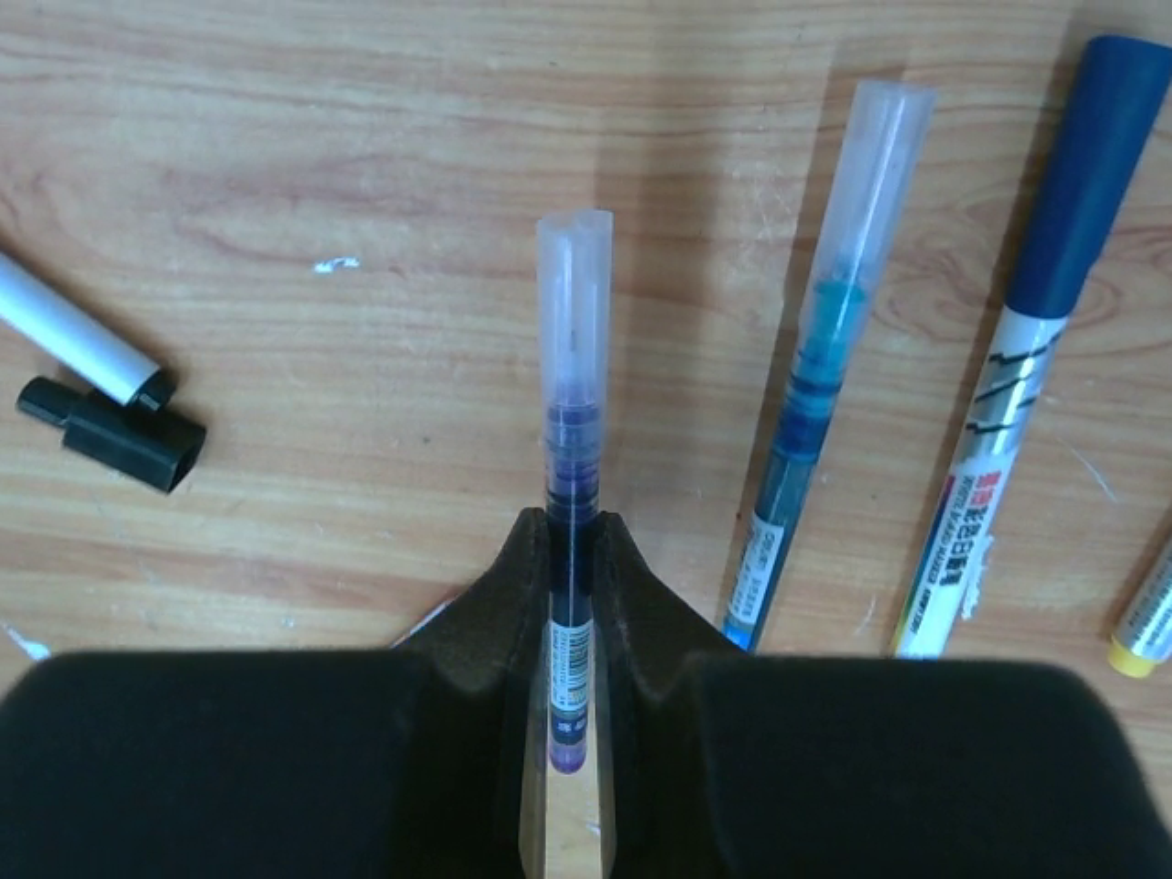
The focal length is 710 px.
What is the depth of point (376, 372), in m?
0.146
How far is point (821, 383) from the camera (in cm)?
12.7
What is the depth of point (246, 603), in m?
0.186
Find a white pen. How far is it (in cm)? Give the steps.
Location: (65, 326)
Opposite edges: (48, 355), (81, 310)
Size in pixels = √((81 - 48)² + (355 - 310)²) = 56 px
Actual size ≈ 1.1 cm
Distance = focal length · actual size / size in pixels = 710 · 1.1 / 56 = 13.9 cm
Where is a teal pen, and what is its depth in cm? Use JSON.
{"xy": [824, 367], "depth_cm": 12.5}
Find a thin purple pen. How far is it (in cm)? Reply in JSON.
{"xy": [572, 422], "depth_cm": 11.9}
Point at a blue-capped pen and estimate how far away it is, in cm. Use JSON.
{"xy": [1026, 348], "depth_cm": 12.3}
